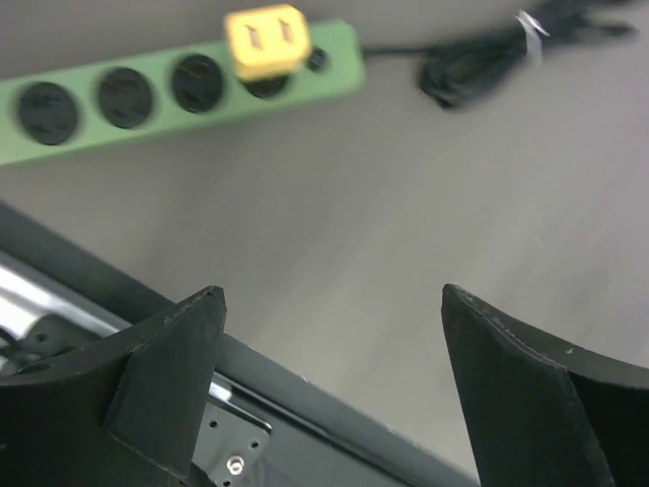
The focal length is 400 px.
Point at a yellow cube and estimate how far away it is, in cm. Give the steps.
Pixel: (269, 41)
Edges: (229, 49), (308, 35)
Apparent span = √((308 - 229)² + (49 - 35)²) = 80 px
Actual span ≈ 4.4 cm
Distance from the camera = focal length · actual span / apparent span = 400 · 4.4 / 80 = 22.0 cm
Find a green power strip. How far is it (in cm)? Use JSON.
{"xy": [341, 75], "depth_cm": 27.0}
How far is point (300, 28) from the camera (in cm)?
21.4
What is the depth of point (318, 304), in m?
0.329
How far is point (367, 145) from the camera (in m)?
0.314
